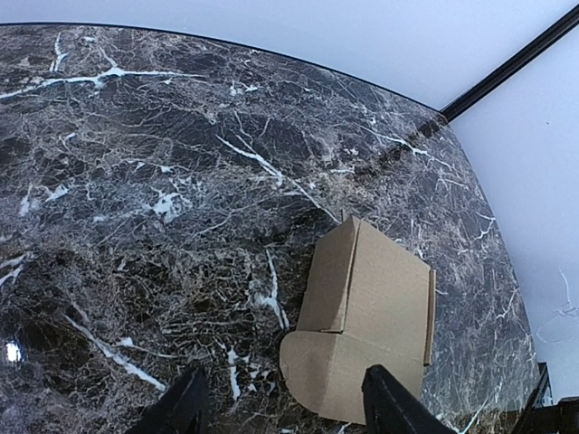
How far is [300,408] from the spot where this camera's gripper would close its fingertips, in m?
0.17

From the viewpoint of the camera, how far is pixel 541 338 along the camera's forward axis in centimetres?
54.4

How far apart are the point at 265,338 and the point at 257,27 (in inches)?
16.16

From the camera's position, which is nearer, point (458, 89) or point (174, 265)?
point (174, 265)

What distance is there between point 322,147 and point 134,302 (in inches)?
10.82

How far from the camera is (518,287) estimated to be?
56.1cm

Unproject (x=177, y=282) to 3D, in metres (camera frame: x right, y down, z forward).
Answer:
(-0.078, 0.048, 0.221)

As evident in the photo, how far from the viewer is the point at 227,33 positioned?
1.277ft

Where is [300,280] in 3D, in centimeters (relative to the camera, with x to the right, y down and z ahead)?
(1.7, 5.6, 27.8)

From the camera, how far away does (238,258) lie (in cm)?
25.6

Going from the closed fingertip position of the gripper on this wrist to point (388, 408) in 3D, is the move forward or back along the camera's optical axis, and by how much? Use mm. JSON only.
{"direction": "back", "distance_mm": 25}

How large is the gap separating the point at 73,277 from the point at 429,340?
295 mm

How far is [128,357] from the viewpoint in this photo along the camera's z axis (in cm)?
18.0

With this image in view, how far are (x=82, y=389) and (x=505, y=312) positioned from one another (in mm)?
654

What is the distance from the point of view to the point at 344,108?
1.442 ft

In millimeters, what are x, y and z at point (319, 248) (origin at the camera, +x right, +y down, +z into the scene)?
(35, 27, 283)

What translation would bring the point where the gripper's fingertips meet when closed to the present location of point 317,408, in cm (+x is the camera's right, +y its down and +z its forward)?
(2.0, 6.7, 7.9)

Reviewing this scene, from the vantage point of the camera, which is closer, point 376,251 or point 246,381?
point 246,381

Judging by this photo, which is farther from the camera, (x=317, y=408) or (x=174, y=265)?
(x=174, y=265)

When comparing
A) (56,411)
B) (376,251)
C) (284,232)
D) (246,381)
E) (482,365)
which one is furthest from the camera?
(482,365)

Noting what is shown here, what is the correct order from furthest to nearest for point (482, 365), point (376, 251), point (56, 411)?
point (482, 365) → point (376, 251) → point (56, 411)

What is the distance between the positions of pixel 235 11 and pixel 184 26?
0.07 m

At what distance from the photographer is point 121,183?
0.23 m

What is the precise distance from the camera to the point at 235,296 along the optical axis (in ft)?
0.79

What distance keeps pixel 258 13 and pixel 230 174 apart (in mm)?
266

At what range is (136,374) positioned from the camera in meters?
0.18

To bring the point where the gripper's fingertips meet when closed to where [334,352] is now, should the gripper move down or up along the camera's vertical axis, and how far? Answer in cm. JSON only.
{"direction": "down", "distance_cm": 3.5}
